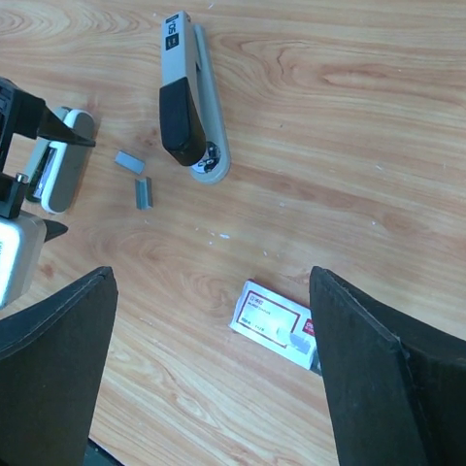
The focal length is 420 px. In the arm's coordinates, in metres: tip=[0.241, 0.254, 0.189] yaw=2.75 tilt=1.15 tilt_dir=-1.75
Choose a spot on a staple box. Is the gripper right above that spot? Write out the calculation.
Staple box: at (275, 321)
Where the gripper would land: (312, 302)
Offset right in the picture ≈ -0.025 m
Offset up in the picture ≈ -0.013 m
Picture right, in the arm's axes = (cos(yaw), sin(yaw)) = (cos(2.75), sin(2.75)) = (-0.924, 0.382)
Picture up, in the arm's axes = (-sin(yaw), cos(yaw)) = (-0.382, -0.924)
Move = offset right × picture right + offset up × picture up = -0.025 × (-0.924, 0.382) + (-0.013) × (-0.382, -0.924) = (0.028, 0.002) m
Target = tip + move = (0.241, 0.254) + (0.028, 0.002) = (0.269, 0.256) m
Distance to move = √(0.028² + 0.002²) = 0.028 m
Lined up (within 0.02 m)? 0.028 ≥ 0.02, so no
